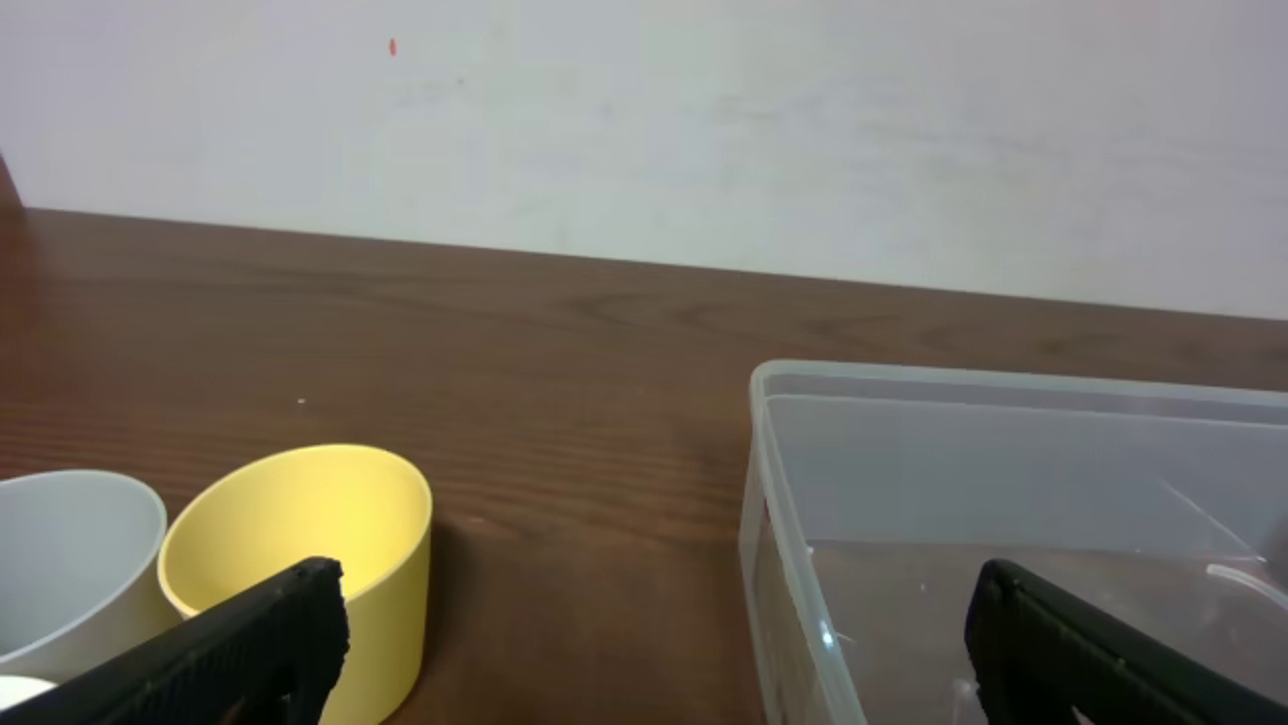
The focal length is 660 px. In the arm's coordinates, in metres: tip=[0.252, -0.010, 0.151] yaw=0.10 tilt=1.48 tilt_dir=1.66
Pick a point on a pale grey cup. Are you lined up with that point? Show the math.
Pale grey cup: at (83, 516)
Spot straight below the gripper: below the image
Offset right in the image ≈ -0.179 m
Offset up in the image ≈ 0.094 m
Image right, in the arm's axes = (cos(yaw), sin(yaw)) = (cos(0.10), sin(0.10)) = (0.995, 0.100)
Image up, in the arm's axes = (-sin(yaw), cos(yaw)) = (-0.100, 0.995)
Move = offset right · image right + offset up · image up = -0.179 · (0.995, 0.100) + 0.094 · (-0.100, 0.995) = (-0.188, 0.076) m
Target = tip + move = (0.252, -0.010) + (-0.188, 0.076) = (0.064, 0.066) m
Distance to move = √((-0.188)² + 0.076²) = 0.203 m
Lined up (within 0.02 m)? 0.203 ≥ 0.02, so no
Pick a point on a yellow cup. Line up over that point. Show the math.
Yellow cup: at (333, 502)
Spot straight below the gripper: below the image
Offset right in the image ≈ -0.105 m
Offset up in the image ≈ 0.114 m
Image right, in the arm's axes = (cos(yaw), sin(yaw)) = (cos(0.10), sin(0.10)) = (0.995, 0.100)
Image up, in the arm's axes = (-sin(yaw), cos(yaw)) = (-0.100, 0.995)
Move = offset right · image right + offset up · image up = -0.105 · (0.995, 0.100) + 0.114 · (-0.100, 0.995) = (-0.116, 0.103) m
Target = tip + move = (0.252, -0.010) + (-0.116, 0.103) = (0.136, 0.093) m
Distance to move = √((-0.116)² + 0.103²) = 0.155 m
Lined up already (within 0.02 m)? 0.155 ≥ 0.02, so no
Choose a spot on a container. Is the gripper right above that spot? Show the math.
Container: at (928, 472)
Spot straight below the gripper: below the image
Offset right in the image ≈ 0.146 m
Offset up in the image ≈ 0.175 m
Image right, in the arm's axes = (cos(yaw), sin(yaw)) = (cos(0.10), sin(0.10)) = (0.995, 0.100)
Image up, in the arm's axes = (-sin(yaw), cos(yaw)) = (-0.100, 0.995)
Move = offset right · image right + offset up · image up = 0.146 · (0.995, 0.100) + 0.175 · (-0.100, 0.995) = (0.128, 0.189) m
Target = tip + move = (0.252, -0.010) + (0.128, 0.189) = (0.380, 0.179) m
Distance to move = √(0.128² + 0.189²) = 0.228 m
Lined up (within 0.02 m)? 0.228 ≥ 0.02, so no
